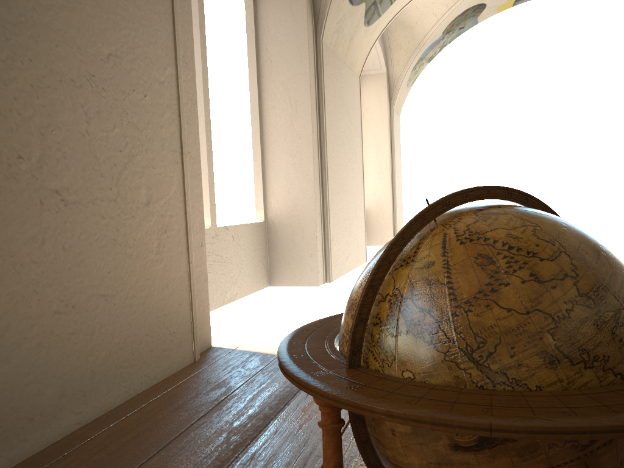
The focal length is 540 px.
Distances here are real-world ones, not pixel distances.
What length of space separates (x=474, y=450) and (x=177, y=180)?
4.01 m

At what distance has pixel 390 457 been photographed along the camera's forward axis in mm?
1429

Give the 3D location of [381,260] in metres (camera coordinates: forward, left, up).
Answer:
(1.43, -0.18, -0.04)

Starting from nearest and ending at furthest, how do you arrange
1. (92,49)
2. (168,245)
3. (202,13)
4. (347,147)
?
(92,49) < (168,245) < (202,13) < (347,147)

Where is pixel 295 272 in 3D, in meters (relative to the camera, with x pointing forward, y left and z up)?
(9.28, 0.29, -0.48)

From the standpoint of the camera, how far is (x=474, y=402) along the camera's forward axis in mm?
1130

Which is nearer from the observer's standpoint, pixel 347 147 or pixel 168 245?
pixel 168 245

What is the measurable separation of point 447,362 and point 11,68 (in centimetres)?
305

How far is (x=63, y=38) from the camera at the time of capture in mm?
3503

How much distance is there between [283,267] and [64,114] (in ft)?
19.9

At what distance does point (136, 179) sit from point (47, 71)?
3.47 feet

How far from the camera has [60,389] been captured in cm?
343

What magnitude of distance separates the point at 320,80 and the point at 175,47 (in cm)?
480

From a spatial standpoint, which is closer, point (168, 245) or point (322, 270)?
point (168, 245)

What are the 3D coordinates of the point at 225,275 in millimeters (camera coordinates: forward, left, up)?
(7832, 1259, -448)

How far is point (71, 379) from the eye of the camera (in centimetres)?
352

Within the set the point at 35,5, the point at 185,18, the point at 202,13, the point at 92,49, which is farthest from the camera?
the point at 202,13

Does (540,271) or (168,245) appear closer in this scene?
(540,271)

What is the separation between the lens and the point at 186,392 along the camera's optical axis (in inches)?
165

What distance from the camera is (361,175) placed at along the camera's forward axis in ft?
39.8

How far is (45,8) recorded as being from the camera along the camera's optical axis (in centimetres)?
336

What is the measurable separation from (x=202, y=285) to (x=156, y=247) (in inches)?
38.6

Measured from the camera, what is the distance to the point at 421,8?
582 inches
